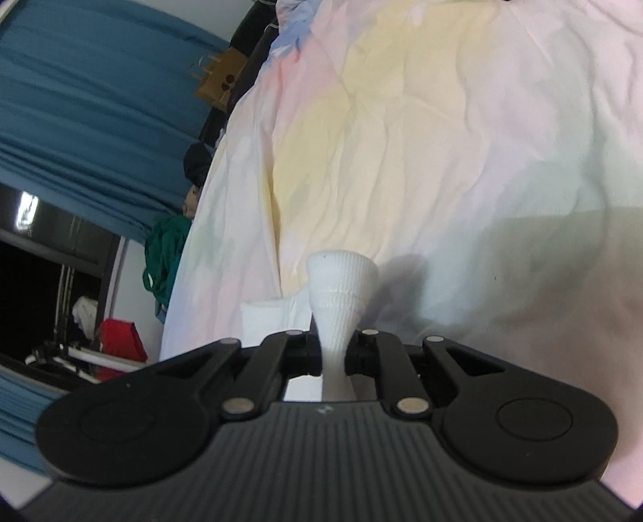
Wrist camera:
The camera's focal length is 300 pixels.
I want to know how far point (159, 80) is from the camera. In meters, please.
1.34 meters or so.

I want to know how far point (119, 299) is from the camera. In meters, please.
1.38 meters or so.

I want to know how far point (399, 242) is from the camera. In meters, please.
0.18 meters or so.

I want to know how far point (153, 192) is from the camera. In meters, please.
1.42 meters or so.

I want to know how far point (310, 57) is from the camera. In meters, please.
0.38 meters or so.

I want to know how far point (98, 309) is from the camera. In meters, please.
1.36 meters or so.

Give me the depth of point (445, 127). In meters, please.
It's roughly 0.17 meters from the lens.

